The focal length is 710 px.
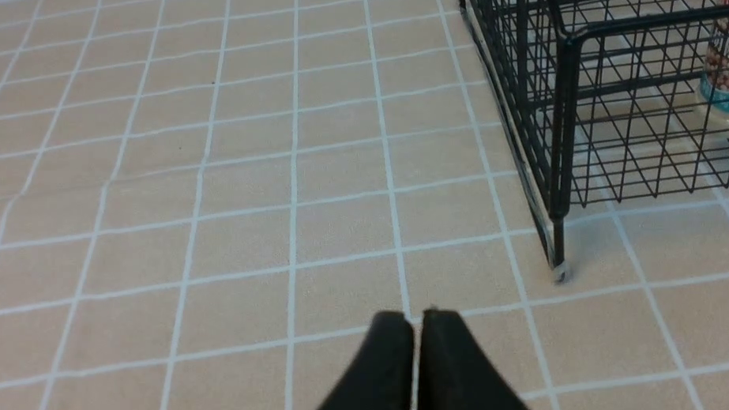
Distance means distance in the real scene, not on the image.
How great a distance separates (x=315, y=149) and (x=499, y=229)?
10.8 cm

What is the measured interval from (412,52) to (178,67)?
0.143 metres

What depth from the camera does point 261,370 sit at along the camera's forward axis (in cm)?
27.6

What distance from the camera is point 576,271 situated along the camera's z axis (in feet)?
0.953

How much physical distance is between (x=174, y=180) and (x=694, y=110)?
262 mm

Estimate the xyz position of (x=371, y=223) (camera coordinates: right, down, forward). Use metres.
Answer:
(0.003, 0.009, 0.323)

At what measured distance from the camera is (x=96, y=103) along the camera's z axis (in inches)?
16.64

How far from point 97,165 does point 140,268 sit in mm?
85

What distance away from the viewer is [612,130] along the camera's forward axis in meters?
0.347

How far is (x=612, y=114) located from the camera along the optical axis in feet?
1.171

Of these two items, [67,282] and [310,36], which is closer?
[67,282]

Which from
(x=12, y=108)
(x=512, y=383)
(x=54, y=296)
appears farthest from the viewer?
(x=12, y=108)

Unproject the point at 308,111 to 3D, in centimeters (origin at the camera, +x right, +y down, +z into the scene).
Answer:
(-3.1, -5.1, 39.0)

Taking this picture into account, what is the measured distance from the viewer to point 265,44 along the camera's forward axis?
1.466 ft

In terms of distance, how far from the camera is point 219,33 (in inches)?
18.31

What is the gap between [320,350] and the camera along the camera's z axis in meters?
0.279

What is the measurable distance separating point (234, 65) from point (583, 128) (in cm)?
21.1

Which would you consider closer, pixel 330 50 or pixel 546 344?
pixel 546 344

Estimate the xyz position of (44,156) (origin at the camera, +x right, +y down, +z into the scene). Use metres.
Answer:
(-0.169, -0.026, 0.389)

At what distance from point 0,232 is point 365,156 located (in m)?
0.176

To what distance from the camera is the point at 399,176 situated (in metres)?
0.345

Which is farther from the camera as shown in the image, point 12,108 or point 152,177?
point 12,108

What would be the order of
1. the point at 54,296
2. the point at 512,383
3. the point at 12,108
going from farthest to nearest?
the point at 12,108, the point at 54,296, the point at 512,383
